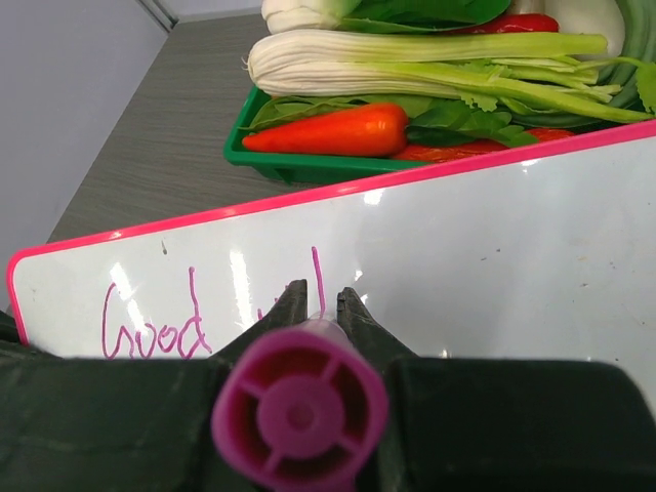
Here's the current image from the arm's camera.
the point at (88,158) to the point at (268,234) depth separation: 0.496 meters
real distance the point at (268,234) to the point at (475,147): 0.191 meters
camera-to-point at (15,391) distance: 0.032 meters
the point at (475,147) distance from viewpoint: 0.307 meters
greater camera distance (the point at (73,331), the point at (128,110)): the point at (128,110)
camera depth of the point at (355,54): 0.338 meters
